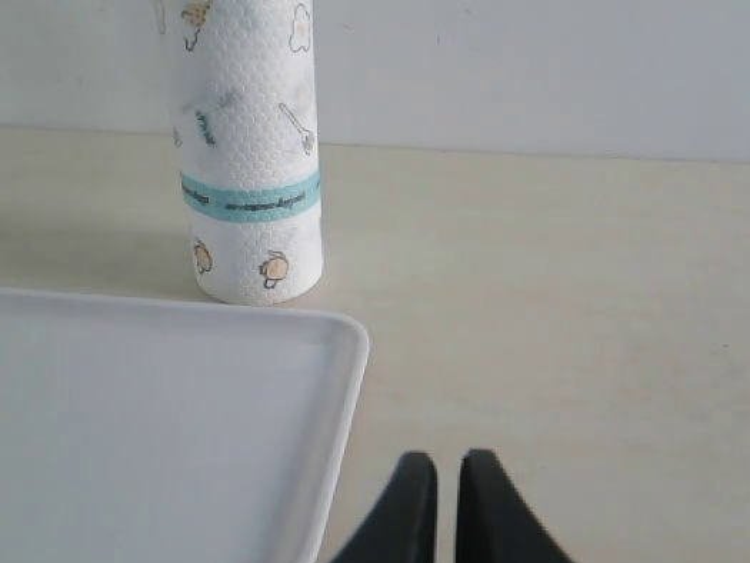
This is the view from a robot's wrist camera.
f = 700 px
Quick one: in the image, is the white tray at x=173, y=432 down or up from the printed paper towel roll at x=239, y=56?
Down.
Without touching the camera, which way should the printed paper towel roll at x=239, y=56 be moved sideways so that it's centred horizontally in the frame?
Right.
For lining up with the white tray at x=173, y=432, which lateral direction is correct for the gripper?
Left.
